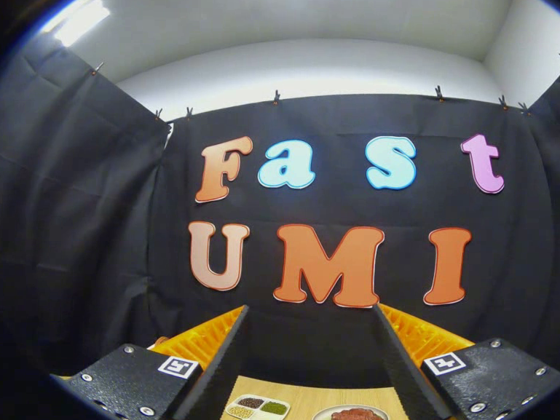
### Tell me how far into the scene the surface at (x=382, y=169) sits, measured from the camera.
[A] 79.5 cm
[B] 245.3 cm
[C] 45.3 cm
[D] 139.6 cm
[A]

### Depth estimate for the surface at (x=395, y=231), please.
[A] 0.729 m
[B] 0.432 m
[A]

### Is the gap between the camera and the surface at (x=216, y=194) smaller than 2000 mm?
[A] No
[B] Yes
[B]

